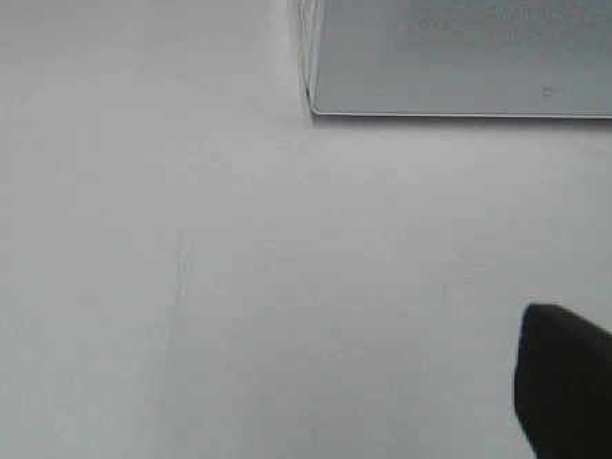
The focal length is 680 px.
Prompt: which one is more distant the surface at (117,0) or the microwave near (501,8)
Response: surface at (117,0)

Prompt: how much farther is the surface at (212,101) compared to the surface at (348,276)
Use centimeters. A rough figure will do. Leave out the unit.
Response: 11

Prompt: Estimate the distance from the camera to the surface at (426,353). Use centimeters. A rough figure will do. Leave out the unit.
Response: 42

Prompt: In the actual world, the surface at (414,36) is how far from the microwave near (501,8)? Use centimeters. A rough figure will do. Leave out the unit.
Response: 6

